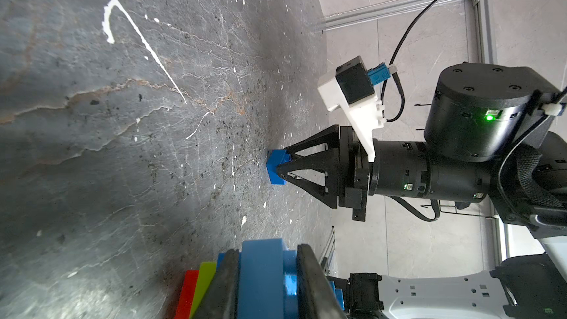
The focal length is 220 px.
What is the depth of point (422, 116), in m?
0.723
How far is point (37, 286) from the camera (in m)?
0.083
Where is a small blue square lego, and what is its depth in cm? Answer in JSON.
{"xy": [276, 161], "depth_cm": 27.4}
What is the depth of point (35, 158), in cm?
8.4
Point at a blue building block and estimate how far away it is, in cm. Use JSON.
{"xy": [260, 297], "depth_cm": 8.2}
